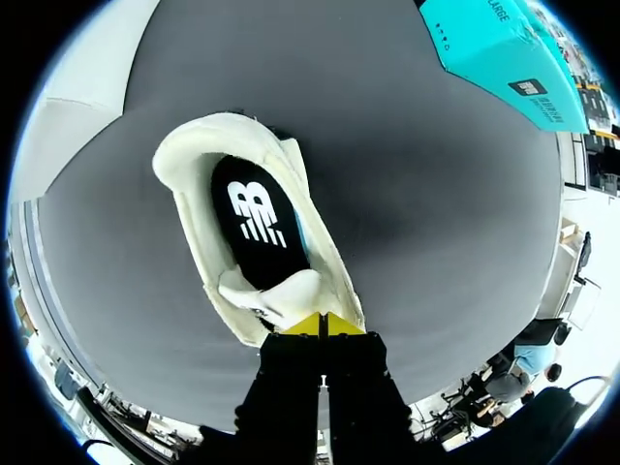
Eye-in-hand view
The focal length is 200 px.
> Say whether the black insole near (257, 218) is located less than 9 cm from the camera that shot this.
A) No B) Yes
A)
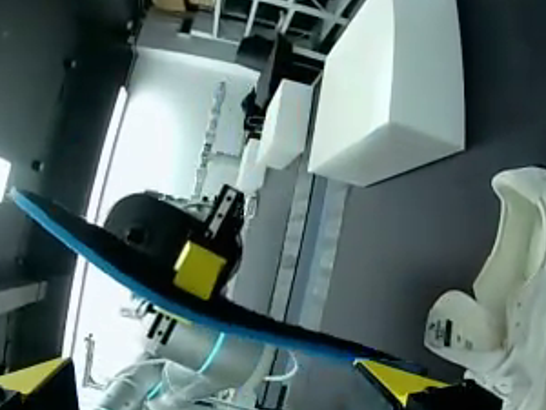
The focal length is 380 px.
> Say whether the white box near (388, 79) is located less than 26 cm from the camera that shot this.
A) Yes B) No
B)
